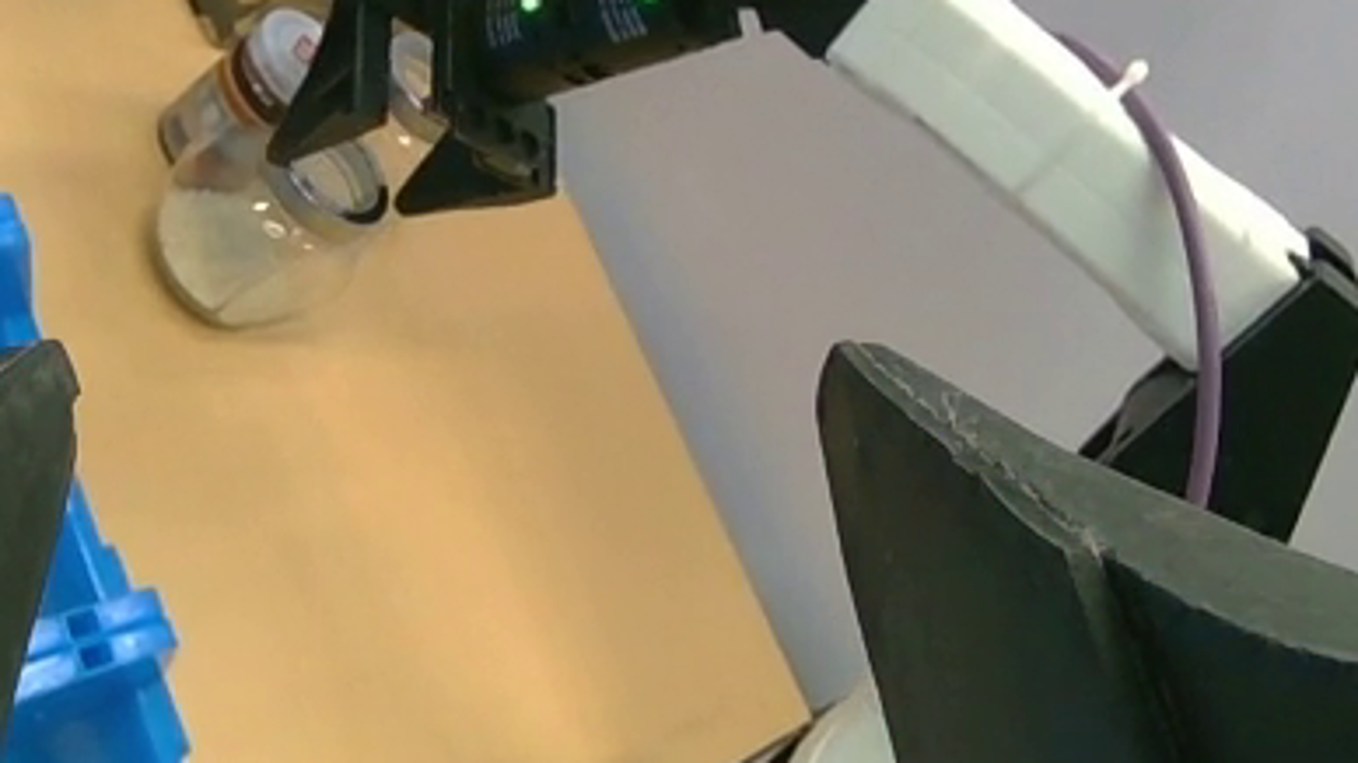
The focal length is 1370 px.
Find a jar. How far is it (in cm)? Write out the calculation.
Pixel: (260, 243)
Opposite edges: (160, 216), (360, 246)
Size in pixels = sqrt((360 - 160)**2 + (246 - 216)**2) = 202 px
Physical size ~ 10.1 cm
Depth = focal length * physical size / size in pixels = 1370 * 10.1 / 202 = 68.5 cm
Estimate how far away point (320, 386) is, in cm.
72.8
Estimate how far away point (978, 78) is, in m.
0.49
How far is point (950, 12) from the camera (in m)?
0.49
